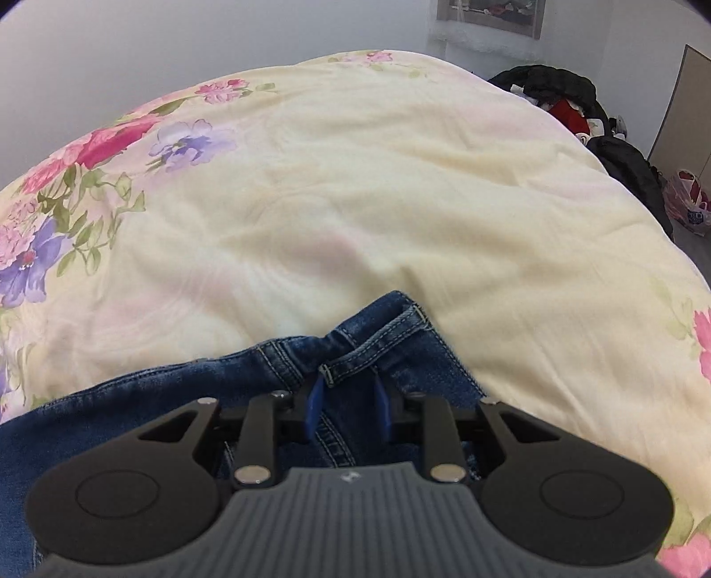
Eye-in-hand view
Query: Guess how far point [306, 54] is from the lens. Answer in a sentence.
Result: Judging by eye, point [306, 54] is 47.1 inches from the camera.
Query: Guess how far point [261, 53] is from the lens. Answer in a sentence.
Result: Judging by eye, point [261, 53] is 44.2 inches from the camera.
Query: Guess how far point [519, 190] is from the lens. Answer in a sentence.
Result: Judging by eye, point [519, 190] is 8.3 inches from the camera.
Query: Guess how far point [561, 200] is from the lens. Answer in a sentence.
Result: Judging by eye, point [561, 200] is 8.0 inches from the camera.
